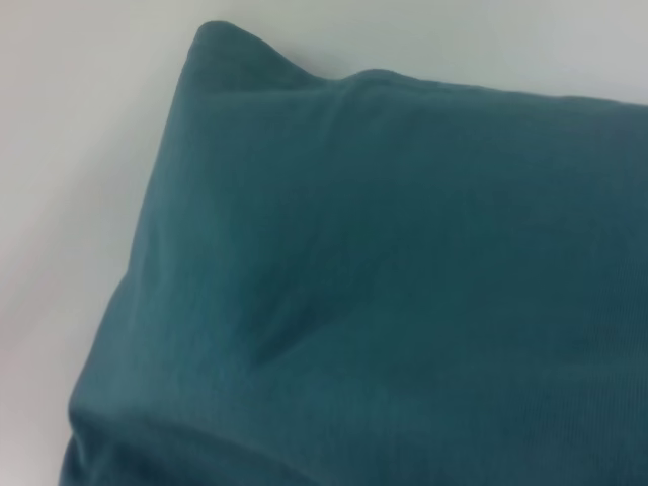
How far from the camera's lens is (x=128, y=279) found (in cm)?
27.9

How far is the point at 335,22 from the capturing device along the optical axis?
313 mm

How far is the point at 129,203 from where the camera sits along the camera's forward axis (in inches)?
11.74

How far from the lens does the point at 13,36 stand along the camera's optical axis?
364mm

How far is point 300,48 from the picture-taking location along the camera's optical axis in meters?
0.310

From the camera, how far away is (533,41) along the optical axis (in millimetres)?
283

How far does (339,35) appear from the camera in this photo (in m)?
0.310

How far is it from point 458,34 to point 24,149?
231 mm

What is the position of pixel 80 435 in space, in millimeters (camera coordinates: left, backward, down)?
(103, -255, 79)

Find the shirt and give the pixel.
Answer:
(385, 273)

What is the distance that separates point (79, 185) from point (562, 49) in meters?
0.239

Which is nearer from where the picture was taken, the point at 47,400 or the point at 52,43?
the point at 47,400

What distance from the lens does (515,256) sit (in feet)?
0.773

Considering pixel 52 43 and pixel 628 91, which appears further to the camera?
pixel 52 43

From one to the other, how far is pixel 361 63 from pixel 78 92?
0.155 meters

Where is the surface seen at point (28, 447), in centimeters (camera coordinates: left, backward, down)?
(12.9, -26.5, 8.7)
